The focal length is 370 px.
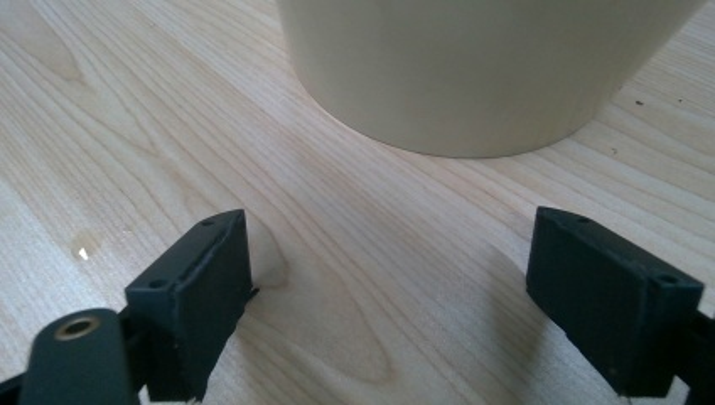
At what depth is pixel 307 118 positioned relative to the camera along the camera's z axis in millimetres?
131

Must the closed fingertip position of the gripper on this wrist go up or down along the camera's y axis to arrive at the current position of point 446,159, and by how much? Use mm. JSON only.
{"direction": "up", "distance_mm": 23}

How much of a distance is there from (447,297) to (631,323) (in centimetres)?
4.5

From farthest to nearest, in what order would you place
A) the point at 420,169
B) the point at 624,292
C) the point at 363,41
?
the point at 420,169
the point at 363,41
the point at 624,292

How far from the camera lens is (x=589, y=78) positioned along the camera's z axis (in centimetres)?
9.6

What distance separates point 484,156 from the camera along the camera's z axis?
0.398 ft

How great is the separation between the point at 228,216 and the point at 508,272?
0.253 ft

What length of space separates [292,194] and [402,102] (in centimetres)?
4.4

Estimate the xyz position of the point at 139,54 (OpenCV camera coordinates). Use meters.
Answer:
(-0.088, -0.060, 0.147)

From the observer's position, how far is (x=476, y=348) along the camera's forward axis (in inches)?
3.70

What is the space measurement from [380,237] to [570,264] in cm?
5.0

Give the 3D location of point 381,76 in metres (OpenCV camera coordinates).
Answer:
(0.007, -0.035, 0.102)

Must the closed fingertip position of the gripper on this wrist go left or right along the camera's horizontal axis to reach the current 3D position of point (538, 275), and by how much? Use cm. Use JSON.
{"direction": "right", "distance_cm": 3.5}

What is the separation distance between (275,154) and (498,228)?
75mm

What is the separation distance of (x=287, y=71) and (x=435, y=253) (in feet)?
0.297

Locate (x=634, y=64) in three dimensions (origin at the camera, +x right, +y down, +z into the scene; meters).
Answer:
(0.077, -0.038, 0.100)

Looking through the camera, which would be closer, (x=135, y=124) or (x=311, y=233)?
(x=311, y=233)

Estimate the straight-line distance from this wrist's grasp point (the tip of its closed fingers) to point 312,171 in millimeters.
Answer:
31

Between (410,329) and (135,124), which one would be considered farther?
(135,124)

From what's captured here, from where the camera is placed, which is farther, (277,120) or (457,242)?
(277,120)

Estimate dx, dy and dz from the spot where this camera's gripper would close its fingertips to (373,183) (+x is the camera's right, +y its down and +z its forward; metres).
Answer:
(-0.003, -0.015, 0.006)

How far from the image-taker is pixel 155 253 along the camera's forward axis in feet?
0.349

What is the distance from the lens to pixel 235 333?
9.6 centimetres

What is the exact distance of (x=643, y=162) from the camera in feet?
0.400

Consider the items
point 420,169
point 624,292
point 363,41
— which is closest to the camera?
point 624,292

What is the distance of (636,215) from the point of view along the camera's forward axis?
0.113 m

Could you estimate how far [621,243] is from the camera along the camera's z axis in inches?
2.74
